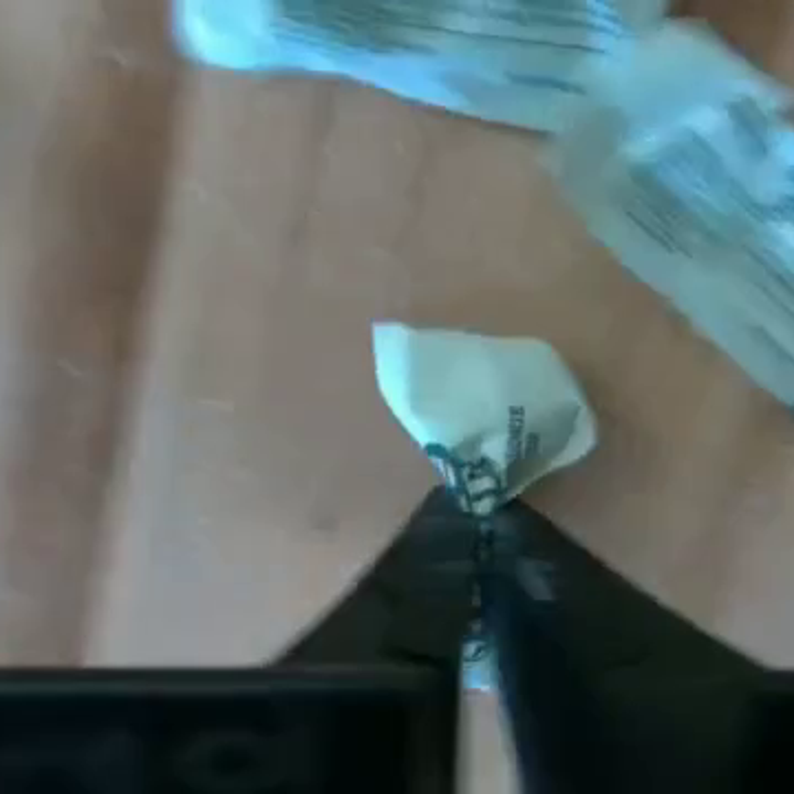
Fingertips to the packet at (x=481, y=58): how far? Answer: 6.5cm.
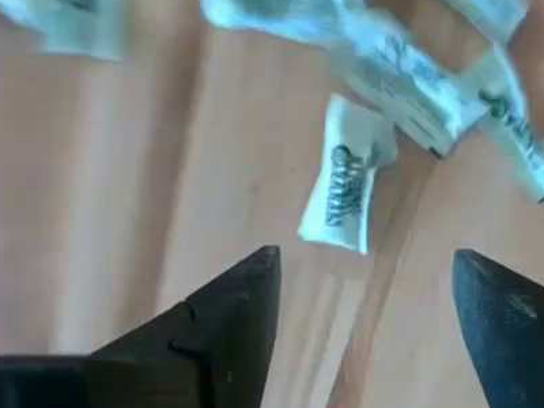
Fingertips to the packet at (x=359, y=129): how far? Answer: 7.6cm.
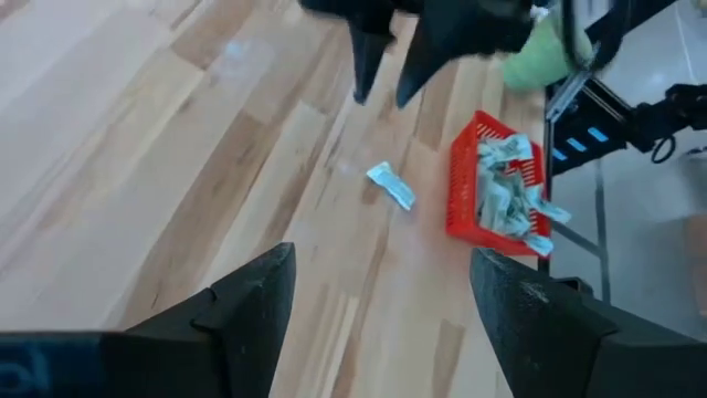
Fingertips to the red basket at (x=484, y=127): how far? Answer: 37.1cm.
